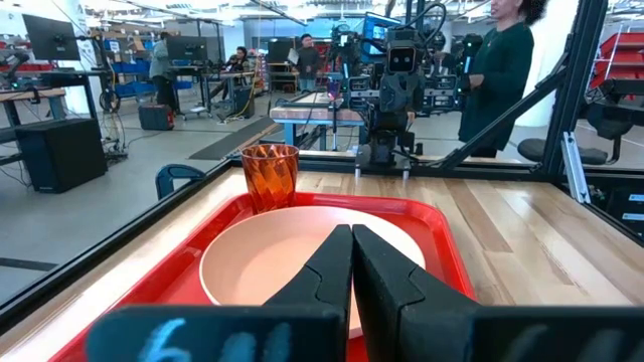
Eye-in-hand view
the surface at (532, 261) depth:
43.1 cm
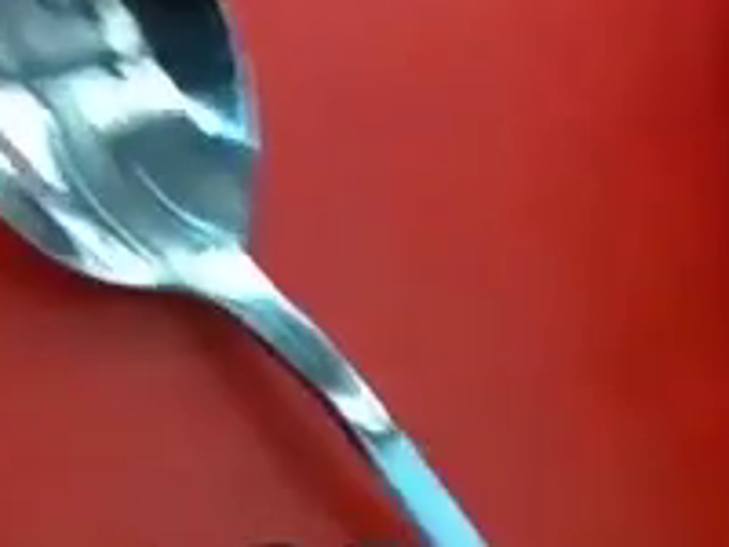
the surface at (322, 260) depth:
11.7 cm
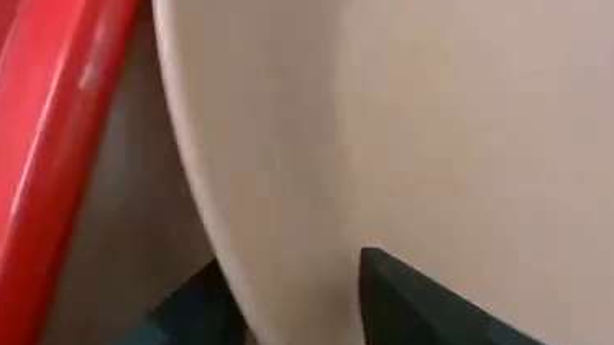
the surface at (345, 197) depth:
11.4 cm
